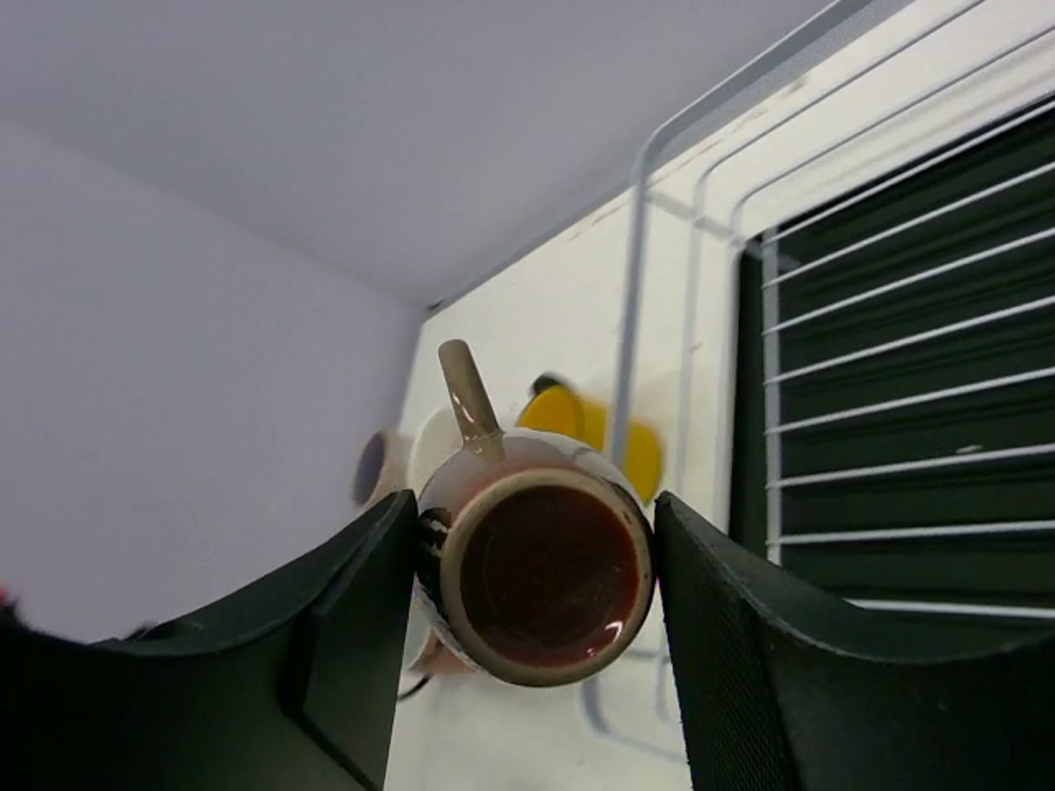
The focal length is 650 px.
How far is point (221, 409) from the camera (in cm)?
84.8
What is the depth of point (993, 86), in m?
0.36
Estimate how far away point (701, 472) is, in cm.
44.9
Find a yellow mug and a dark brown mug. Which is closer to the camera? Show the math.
Yellow mug: at (554, 411), depth ≈ 49.7 cm
Dark brown mug: at (536, 580), depth ≈ 12.1 cm
Depths: 12.1 < 49.7
Answer: dark brown mug
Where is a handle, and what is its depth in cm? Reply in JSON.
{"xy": [470, 402], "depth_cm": 14.9}
